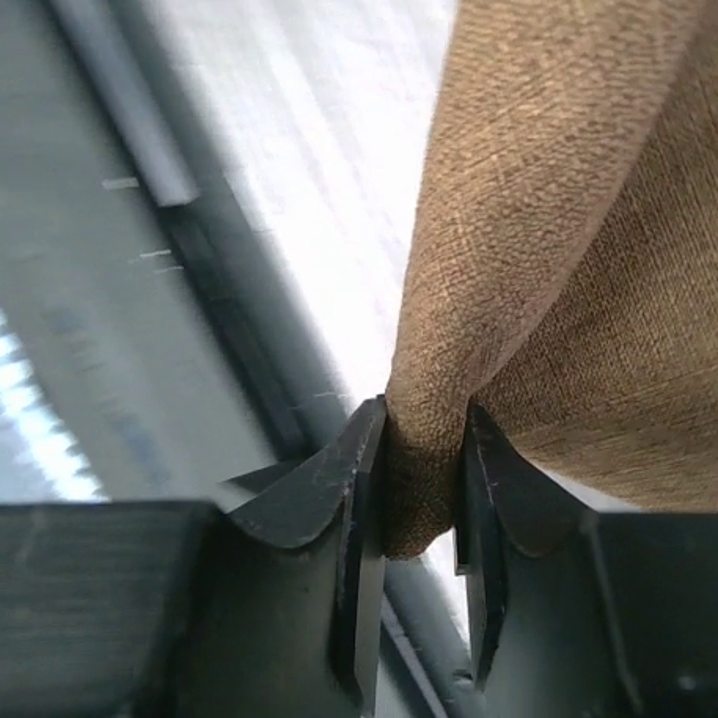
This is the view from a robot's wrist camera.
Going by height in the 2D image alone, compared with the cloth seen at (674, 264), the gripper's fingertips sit lower.
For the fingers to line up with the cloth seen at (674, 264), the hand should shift 5 cm right.
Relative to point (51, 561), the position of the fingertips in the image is higher.
